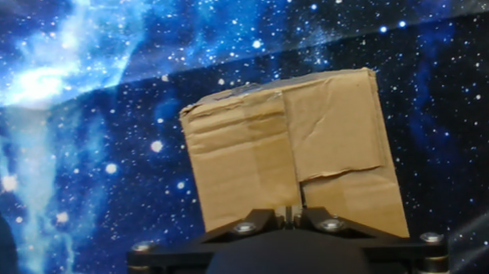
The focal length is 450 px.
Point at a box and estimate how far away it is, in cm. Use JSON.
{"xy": [288, 144], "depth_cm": 24.5}
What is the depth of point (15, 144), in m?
0.356
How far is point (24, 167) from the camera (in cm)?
35.8
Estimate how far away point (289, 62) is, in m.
0.388
